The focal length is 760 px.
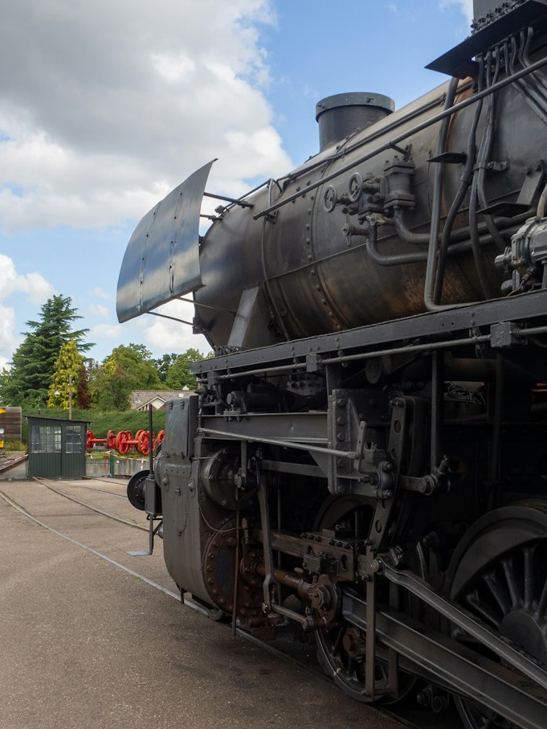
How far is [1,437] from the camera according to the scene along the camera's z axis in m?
48.0

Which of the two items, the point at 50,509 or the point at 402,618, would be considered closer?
the point at 402,618

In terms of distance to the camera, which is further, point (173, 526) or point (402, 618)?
point (173, 526)

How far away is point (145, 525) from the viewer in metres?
14.1

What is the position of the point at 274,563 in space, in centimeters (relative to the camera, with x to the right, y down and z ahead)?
(0, 148, 560)

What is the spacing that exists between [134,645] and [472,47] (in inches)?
200

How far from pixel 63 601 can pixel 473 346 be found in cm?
573

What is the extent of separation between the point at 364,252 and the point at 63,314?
6486 centimetres

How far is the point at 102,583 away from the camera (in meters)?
8.74

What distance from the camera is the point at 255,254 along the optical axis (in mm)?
5884

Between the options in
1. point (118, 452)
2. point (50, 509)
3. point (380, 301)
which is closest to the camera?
point (380, 301)

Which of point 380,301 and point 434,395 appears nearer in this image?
point 434,395

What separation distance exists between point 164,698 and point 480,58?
4.28 meters

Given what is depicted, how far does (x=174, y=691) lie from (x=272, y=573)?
1.04 metres

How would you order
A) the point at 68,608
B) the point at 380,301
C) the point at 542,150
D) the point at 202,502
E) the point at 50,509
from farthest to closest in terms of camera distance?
1. the point at 50,509
2. the point at 68,608
3. the point at 202,502
4. the point at 380,301
5. the point at 542,150

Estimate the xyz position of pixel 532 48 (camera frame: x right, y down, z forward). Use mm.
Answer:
(1200, -1461, 3609)

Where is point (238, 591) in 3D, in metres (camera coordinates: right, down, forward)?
(-0.28, 1.75, 5.82)

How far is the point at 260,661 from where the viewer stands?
5810 millimetres

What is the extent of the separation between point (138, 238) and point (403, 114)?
11.1 ft

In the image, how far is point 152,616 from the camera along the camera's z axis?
724cm

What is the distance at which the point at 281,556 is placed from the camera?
18.8 ft

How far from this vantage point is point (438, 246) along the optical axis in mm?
3943

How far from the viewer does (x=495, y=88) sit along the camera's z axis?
3.28 metres
